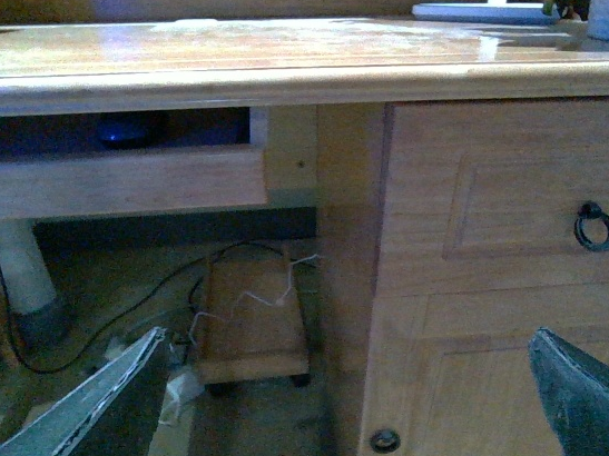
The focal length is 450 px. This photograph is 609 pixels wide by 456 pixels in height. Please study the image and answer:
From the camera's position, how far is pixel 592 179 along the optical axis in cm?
38.8

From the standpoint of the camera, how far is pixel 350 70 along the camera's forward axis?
0.33m

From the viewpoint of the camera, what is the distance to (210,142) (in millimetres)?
363

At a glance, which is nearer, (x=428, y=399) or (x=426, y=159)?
(x=426, y=159)

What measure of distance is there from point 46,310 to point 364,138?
1197 millimetres

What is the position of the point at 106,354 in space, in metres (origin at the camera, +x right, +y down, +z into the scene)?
(-0.567, 0.362, 1.254)

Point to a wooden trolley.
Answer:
[252,326]

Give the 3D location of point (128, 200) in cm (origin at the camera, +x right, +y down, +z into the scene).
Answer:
(-14.2, -2.2, 36.1)

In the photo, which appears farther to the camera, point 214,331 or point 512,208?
point 214,331

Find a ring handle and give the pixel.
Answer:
(593, 227)

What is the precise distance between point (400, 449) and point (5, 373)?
1.13 meters

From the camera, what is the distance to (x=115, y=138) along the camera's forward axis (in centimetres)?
34.7

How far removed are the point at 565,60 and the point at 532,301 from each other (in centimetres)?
24.5

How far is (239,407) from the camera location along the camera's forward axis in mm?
1073

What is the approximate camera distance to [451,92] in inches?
13.17

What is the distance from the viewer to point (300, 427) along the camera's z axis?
39.62 inches

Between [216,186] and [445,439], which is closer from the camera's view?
[216,186]

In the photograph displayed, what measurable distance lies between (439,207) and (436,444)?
0.37m

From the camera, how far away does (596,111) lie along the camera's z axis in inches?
13.99
